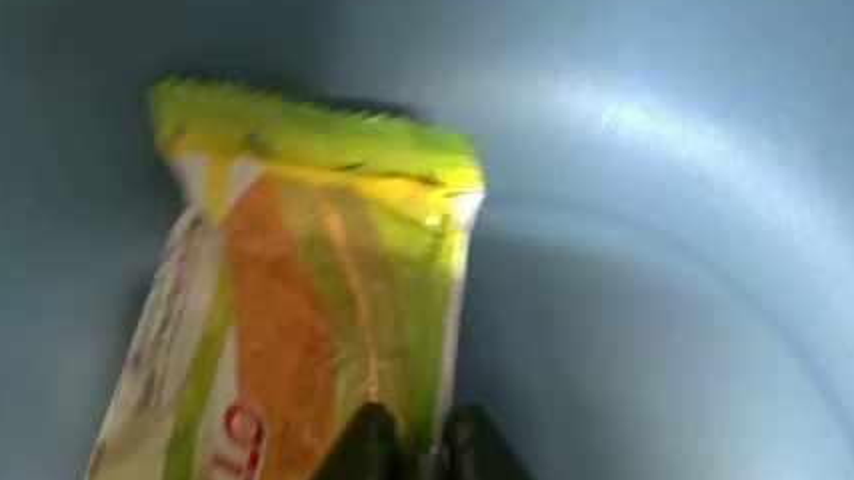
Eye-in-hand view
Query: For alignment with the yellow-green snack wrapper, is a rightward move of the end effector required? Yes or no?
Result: no
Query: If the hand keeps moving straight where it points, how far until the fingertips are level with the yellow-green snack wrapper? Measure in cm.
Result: 1.3
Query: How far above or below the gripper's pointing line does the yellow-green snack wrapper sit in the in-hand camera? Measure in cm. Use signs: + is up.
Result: 1.2
